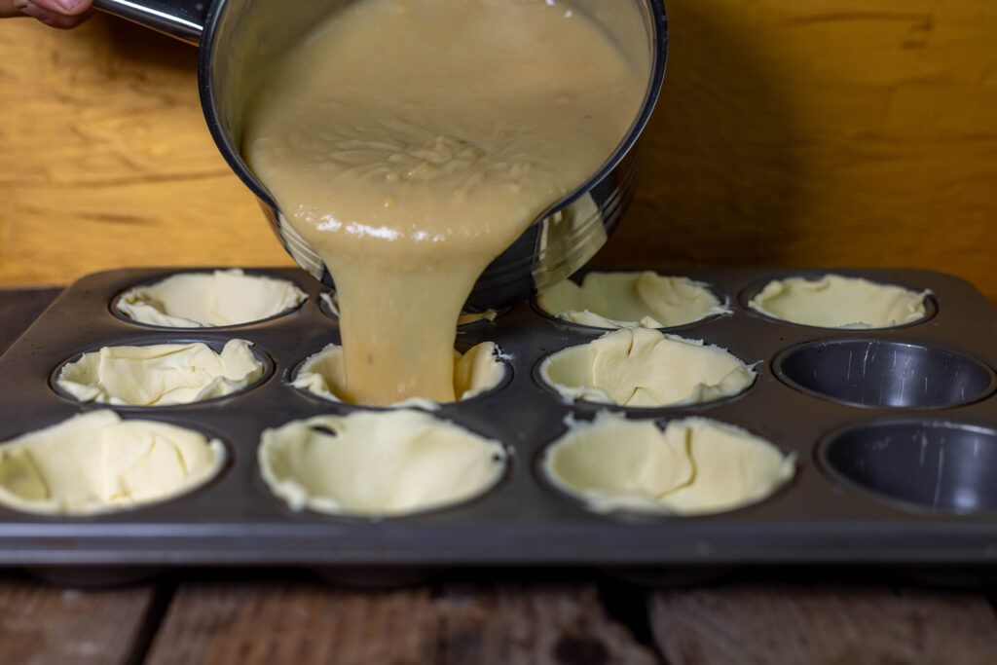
From the viewpoint of this photo, the pastry-lined muffin cup at [662, 465] is 439 mm away.
In this image, the depth of point [92, 562] is roughly 375 mm.
Measured point to point, the pastry-lined muffin cup at [662, 465] and point [549, 246] are 78 mm apart.
